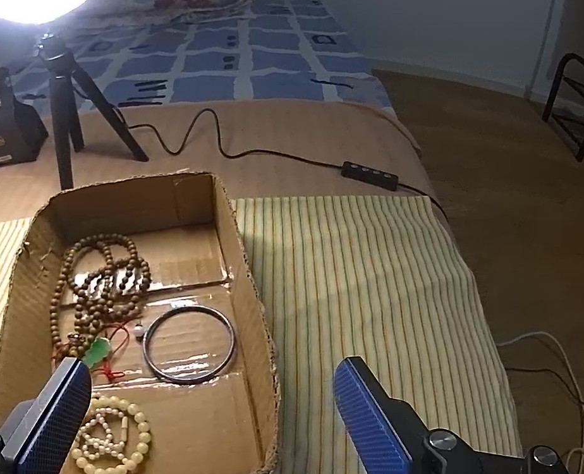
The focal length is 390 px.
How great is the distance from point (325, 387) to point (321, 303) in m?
0.07

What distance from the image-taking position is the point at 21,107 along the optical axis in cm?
40.2

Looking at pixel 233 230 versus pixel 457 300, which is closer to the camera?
pixel 233 230

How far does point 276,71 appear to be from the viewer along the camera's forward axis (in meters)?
0.70

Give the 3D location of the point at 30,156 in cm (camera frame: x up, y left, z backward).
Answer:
(11.9, 35.3, -44.0)

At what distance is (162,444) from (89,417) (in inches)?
2.14

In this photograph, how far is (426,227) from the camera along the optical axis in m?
0.39

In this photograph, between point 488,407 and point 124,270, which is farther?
point 124,270

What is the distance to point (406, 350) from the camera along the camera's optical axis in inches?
11.44

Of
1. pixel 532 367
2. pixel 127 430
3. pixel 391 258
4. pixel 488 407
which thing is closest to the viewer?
pixel 127 430

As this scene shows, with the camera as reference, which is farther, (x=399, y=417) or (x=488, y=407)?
(x=488, y=407)

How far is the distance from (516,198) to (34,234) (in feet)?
3.81

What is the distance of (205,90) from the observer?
623 mm

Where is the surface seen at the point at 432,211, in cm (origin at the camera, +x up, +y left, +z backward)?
(2.9, -15.5, -40.6)

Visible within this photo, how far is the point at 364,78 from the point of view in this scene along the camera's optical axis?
707 millimetres

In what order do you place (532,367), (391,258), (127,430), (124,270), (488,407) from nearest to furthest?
(127,430)
(488,407)
(124,270)
(391,258)
(532,367)

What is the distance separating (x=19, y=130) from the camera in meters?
0.40

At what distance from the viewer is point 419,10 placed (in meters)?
1.38

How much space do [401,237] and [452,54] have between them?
1545 millimetres

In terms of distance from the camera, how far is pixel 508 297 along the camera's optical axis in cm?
75.2

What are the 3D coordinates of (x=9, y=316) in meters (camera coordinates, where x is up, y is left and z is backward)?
(-0.054, 0.192, -0.211)

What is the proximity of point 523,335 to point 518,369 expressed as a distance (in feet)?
0.28

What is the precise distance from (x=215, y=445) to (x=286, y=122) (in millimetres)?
423
